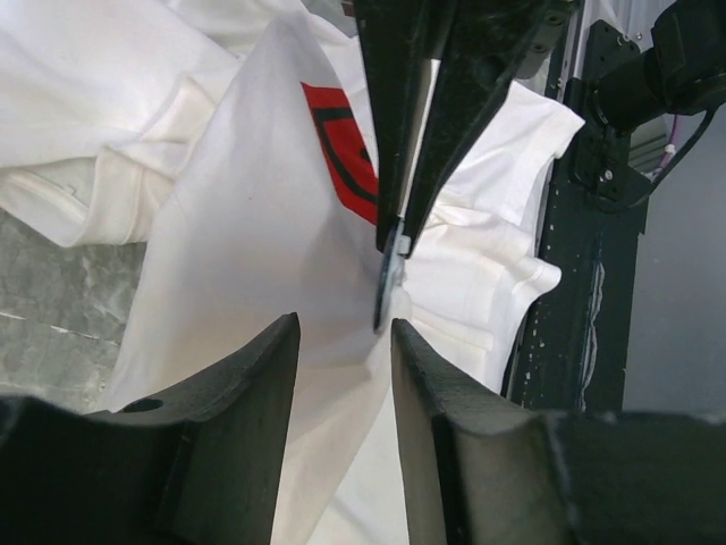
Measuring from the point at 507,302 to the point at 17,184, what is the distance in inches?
14.40

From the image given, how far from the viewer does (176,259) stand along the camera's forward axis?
0.199 meters

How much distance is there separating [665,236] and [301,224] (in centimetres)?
46.2

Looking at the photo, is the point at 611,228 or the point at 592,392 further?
the point at 611,228

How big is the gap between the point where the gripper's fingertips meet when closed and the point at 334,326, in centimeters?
2.9

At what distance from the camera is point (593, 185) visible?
1.443 feet

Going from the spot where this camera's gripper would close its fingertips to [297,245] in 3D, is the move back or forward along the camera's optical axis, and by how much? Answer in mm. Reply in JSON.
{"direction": "forward", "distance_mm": 40}

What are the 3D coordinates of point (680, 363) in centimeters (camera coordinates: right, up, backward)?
(33.6, -9.3, -46.2)

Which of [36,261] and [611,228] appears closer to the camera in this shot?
[36,261]

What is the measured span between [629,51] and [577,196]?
200 millimetres

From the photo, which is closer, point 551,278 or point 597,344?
point 551,278

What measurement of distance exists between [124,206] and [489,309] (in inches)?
11.19

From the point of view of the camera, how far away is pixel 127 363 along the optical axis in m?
0.207

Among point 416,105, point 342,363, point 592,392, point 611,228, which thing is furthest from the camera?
point 611,228

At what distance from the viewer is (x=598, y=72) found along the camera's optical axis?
467 mm

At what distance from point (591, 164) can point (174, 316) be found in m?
0.419

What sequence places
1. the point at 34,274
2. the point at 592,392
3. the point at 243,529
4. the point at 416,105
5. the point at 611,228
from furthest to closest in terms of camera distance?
the point at 611,228 → the point at 592,392 → the point at 34,274 → the point at 416,105 → the point at 243,529

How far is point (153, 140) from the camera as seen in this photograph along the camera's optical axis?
27.9cm

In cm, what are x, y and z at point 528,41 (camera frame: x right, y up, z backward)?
(4.1, 5.7, -10.8)

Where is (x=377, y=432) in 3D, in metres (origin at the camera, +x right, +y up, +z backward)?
(0.012, -0.115, -0.325)

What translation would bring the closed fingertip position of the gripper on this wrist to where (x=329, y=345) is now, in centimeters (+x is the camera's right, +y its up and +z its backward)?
(-0.7, -1.0, -2.6)

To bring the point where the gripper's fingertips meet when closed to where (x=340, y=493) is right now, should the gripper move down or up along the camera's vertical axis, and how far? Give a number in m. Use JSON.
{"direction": "down", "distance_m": 0.133}

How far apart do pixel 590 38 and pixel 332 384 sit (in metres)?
0.496

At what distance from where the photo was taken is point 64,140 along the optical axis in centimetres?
26.1

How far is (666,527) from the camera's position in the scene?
0.095ft

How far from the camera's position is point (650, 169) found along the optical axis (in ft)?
1.590

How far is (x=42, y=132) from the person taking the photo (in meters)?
0.257
